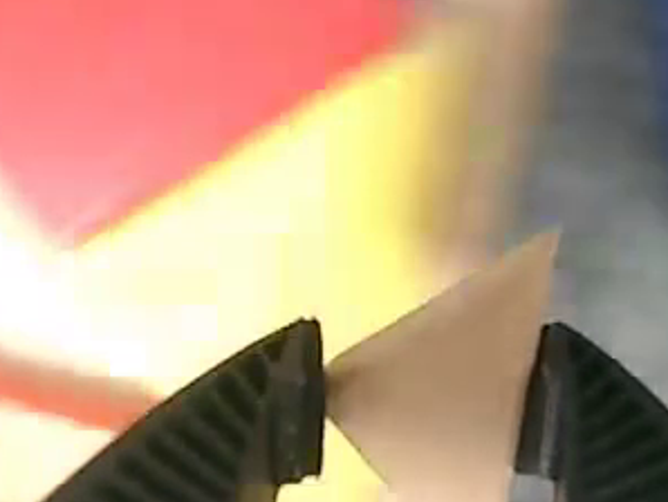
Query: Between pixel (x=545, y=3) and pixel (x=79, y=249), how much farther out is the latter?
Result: 25 millimetres
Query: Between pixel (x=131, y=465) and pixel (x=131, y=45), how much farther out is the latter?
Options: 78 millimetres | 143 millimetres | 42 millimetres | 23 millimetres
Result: 42 millimetres
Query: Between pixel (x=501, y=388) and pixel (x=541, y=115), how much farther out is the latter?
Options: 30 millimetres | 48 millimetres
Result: 30 millimetres
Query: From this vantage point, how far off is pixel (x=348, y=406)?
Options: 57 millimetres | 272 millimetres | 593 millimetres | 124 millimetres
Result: 124 millimetres
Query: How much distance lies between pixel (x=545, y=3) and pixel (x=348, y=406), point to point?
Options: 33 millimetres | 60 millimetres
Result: 60 millimetres
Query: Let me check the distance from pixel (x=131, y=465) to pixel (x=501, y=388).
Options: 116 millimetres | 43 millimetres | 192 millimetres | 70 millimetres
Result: 43 millimetres
